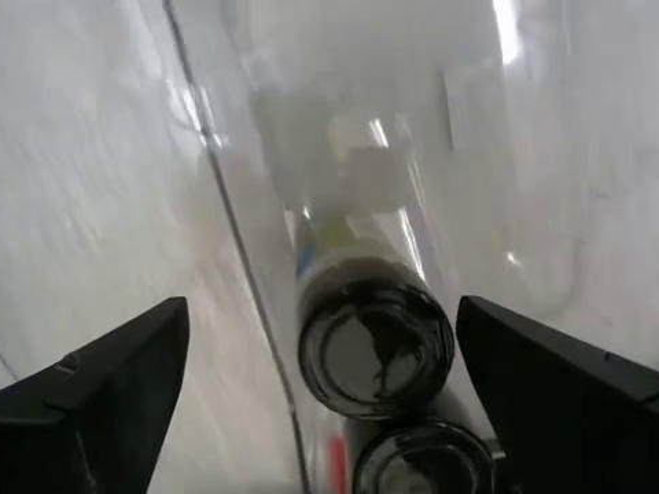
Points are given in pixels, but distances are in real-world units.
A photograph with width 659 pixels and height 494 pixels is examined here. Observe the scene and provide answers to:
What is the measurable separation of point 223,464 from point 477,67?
25.7 centimetres

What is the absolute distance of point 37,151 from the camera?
0.21 metres

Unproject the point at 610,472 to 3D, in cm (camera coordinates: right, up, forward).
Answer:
(4.0, -3.3, 6.7)

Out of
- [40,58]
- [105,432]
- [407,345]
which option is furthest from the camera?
[40,58]

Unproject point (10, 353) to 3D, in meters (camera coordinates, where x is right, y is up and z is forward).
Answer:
(-0.179, -0.060, 0.233)

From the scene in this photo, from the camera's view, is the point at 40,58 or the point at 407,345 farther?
the point at 40,58

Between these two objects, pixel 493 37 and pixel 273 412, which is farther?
pixel 273 412

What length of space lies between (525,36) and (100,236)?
227 millimetres

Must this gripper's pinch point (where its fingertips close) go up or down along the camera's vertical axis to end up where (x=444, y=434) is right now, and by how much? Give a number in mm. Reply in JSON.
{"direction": "down", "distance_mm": 36}

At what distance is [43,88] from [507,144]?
22.5 centimetres

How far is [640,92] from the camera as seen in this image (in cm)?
22.3

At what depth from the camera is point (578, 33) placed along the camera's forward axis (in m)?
0.21

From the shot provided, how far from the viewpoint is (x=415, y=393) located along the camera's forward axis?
0.13 meters

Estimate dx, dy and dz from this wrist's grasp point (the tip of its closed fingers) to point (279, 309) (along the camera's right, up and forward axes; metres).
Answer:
(-0.028, -0.015, 0.128)

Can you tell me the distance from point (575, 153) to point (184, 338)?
21.1 cm

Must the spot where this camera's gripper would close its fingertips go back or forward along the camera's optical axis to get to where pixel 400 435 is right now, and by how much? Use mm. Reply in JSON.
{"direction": "forward", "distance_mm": 21}

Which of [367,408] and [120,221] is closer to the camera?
[367,408]

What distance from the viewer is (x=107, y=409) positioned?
65mm

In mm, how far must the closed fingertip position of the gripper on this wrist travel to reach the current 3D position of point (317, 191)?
122

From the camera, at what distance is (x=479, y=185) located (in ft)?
0.75

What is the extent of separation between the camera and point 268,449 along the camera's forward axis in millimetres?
262

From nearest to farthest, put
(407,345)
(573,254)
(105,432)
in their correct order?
(105,432), (407,345), (573,254)

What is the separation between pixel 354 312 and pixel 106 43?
0.17 metres

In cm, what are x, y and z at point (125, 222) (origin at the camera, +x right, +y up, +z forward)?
(-10.4, 1.2, 21.9)

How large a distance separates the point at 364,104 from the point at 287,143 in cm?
4.1

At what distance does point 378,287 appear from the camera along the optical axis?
4.91 inches

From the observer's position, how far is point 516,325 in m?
0.09
